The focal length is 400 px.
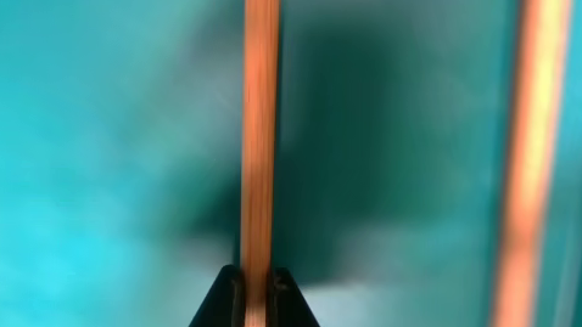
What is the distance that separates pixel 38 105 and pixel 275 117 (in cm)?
5.8

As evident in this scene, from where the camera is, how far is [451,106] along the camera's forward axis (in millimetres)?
88

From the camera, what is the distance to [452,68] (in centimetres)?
8.5

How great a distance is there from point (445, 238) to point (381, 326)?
0.093 feet

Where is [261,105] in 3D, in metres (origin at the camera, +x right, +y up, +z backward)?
(-0.007, 0.013, -0.088)

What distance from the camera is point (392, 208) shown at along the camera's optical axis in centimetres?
9.5

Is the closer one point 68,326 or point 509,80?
point 509,80

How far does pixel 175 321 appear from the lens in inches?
4.20

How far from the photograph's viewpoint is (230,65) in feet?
0.284

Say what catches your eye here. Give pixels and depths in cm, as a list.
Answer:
- teal tray (24, 146): 9.3 cm

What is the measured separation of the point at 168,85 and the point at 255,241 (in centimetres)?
4.2

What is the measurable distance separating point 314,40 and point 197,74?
27 mm

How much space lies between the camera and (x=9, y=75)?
8.8 centimetres

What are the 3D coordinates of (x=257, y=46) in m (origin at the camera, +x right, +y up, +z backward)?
(-0.007, 0.025, -0.084)

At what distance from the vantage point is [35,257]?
103 mm

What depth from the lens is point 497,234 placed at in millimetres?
96
